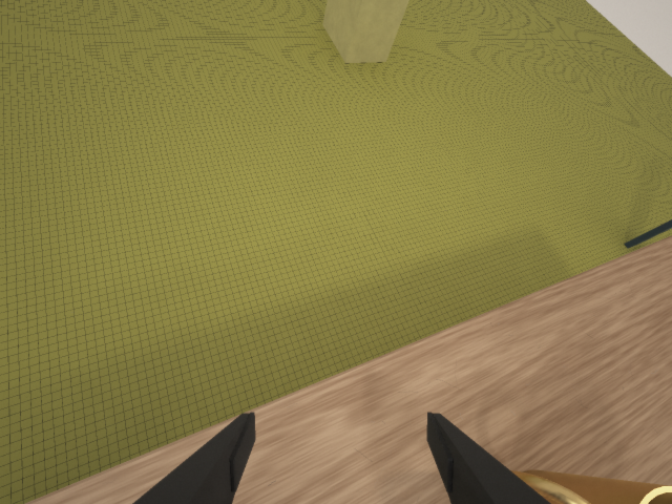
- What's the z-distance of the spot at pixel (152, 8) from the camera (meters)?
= 1.872
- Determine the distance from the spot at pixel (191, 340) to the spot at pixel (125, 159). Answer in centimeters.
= 82.5
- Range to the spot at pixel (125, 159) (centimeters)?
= 138.1
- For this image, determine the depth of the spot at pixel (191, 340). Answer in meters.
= 1.115
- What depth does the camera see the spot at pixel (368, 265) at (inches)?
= 55.6
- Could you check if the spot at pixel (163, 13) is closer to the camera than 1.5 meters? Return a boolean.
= False
